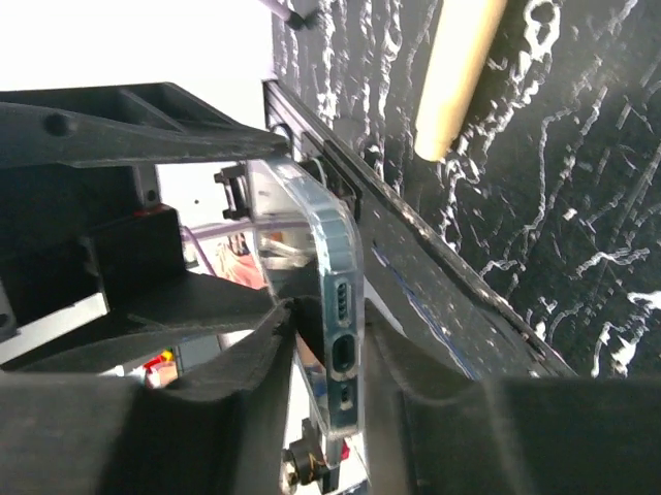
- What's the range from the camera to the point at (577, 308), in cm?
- 24.2 centimeters
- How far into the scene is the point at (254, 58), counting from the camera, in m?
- 0.729 meters
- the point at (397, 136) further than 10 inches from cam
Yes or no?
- Yes
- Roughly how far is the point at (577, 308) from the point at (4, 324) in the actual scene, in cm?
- 29.4 centimeters
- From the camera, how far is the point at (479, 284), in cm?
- 32.8 centimeters
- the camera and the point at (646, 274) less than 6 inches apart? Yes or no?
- No
